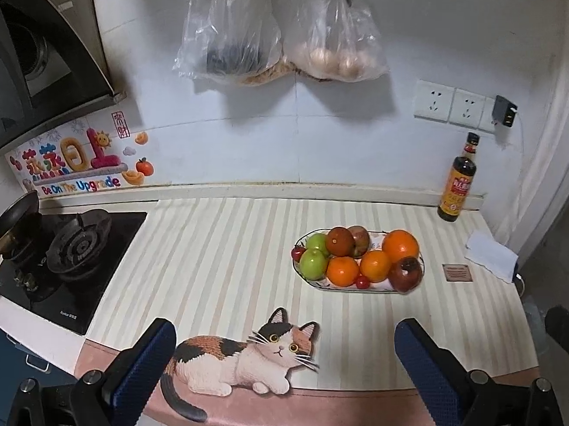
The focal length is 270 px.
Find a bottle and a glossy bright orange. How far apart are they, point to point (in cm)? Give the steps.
Bottle: at (462, 173), depth ~ 52.0 cm
Glossy bright orange: at (375, 265), depth ~ 47.4 cm
Gap in the image plane ~ 32.9 cm
Depth gap = 52.0 - 47.4 = 4.6 cm
Straight-line distance = sqrt(gap in the image plane**2 + depth gap**2) = sqrt(32.9**2 + 4.6**2) = 33.2 cm
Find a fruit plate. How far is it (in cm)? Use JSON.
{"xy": [385, 287], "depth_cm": 49.7}
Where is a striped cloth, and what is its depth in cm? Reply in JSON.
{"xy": [207, 265], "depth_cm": 57.5}
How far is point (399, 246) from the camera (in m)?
0.49
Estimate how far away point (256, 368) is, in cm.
41.6
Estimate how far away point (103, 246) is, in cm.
61.3
